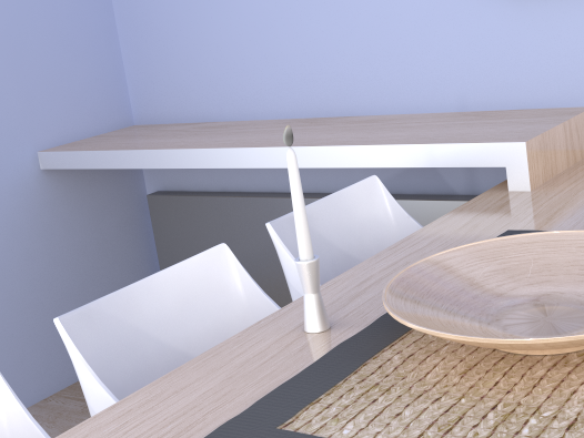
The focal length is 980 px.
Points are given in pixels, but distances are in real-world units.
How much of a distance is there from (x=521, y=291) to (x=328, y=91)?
1.70 meters

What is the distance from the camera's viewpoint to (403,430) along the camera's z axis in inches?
49.0

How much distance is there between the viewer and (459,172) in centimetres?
298

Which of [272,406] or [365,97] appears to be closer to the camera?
[272,406]

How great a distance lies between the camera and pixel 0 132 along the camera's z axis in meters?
3.33

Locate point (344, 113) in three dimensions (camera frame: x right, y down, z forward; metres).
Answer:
(0.17, -0.34, 3.18)

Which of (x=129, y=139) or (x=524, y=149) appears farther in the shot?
(x=129, y=139)

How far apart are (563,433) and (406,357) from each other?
0.34m

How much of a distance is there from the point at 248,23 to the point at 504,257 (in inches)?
73.7

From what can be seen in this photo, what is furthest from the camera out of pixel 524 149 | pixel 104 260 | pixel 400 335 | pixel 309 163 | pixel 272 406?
pixel 104 260

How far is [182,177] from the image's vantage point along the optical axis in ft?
12.2

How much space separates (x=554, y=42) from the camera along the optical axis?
8.80ft

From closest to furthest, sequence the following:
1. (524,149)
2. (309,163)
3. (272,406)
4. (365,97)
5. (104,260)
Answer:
(272,406) < (524,149) < (309,163) < (365,97) < (104,260)

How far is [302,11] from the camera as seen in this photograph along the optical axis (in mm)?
3169

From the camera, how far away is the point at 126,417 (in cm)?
143

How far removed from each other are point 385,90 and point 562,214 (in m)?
1.07

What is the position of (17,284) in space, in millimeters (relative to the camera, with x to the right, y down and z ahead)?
(-925, 219, 3403)

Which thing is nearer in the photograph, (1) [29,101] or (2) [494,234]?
(2) [494,234]

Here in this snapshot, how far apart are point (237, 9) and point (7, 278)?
3.90 feet

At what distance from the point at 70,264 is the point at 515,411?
8.42 feet

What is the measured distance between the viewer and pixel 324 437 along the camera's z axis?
127 centimetres

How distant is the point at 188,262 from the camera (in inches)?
78.0

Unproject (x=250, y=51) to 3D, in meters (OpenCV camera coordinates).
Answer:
(-0.14, -0.57, 3.35)
